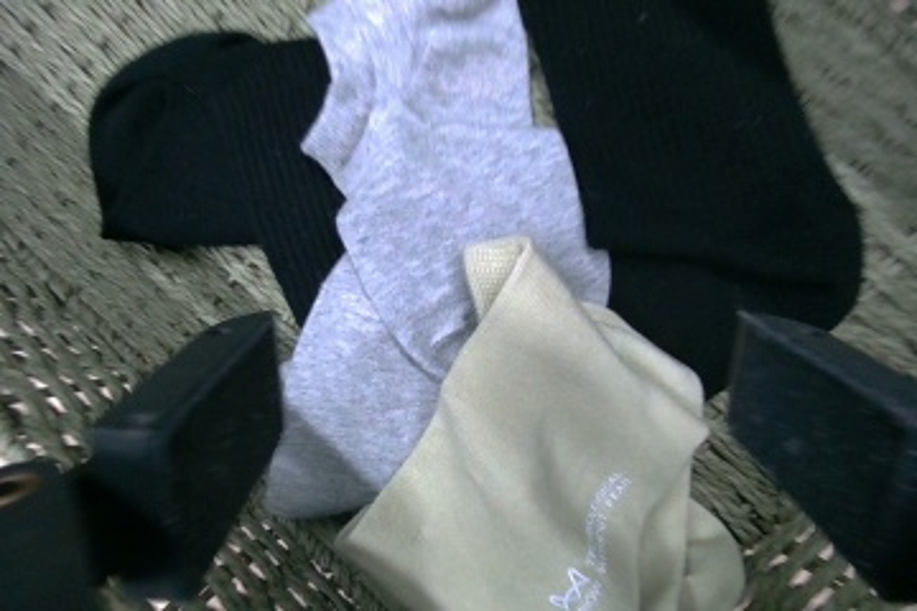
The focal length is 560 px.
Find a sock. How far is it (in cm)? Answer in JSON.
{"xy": [714, 199], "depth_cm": 17.1}
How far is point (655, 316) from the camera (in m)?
0.176
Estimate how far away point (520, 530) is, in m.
0.152
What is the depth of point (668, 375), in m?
0.169
